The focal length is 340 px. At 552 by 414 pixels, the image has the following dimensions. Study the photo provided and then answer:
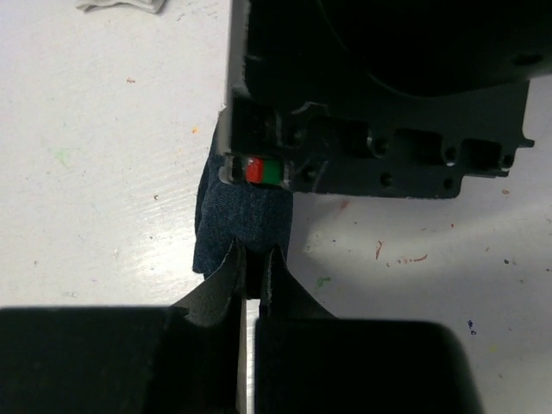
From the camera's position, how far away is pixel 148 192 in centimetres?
19.2

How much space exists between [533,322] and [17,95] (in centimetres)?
31.9

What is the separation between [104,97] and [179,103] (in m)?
0.052

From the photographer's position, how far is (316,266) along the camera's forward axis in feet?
0.548

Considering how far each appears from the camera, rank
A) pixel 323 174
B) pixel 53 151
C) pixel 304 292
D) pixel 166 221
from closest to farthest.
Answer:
pixel 323 174 < pixel 304 292 < pixel 166 221 < pixel 53 151

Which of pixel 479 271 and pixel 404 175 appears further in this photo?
pixel 479 271

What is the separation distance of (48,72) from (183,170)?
0.122m

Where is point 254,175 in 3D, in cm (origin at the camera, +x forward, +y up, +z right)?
(7.3, 0.7, -0.4)

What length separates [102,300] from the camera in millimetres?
190

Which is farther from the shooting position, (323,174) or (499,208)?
(499,208)

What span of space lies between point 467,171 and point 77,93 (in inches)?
8.85

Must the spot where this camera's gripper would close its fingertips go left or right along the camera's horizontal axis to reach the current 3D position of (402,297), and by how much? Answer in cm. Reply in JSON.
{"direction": "right", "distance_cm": 6.5}

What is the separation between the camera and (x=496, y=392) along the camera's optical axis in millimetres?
144

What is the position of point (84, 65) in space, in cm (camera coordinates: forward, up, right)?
(21.4, 9.2, -12.1)

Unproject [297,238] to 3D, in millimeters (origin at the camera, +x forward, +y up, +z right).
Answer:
(171, -15, 11)

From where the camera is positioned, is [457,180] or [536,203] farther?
[536,203]

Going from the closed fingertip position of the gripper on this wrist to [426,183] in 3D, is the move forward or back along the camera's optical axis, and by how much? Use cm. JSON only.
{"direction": "back", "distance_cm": 6.7}

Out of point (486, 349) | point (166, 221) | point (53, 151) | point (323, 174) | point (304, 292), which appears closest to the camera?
point (323, 174)

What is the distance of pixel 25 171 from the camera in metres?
0.214

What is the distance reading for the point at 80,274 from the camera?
0.641 ft

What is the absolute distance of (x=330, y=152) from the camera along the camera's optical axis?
6.8 cm

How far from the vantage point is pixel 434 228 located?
0.517 feet

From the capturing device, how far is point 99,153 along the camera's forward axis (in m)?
0.203

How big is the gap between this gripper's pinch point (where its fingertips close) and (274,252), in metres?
0.021

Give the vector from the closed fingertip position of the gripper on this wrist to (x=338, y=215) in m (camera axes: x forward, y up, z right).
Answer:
(0.019, 0.015, 0.038)

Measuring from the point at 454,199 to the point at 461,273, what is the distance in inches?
1.35

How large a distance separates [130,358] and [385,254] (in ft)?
0.478
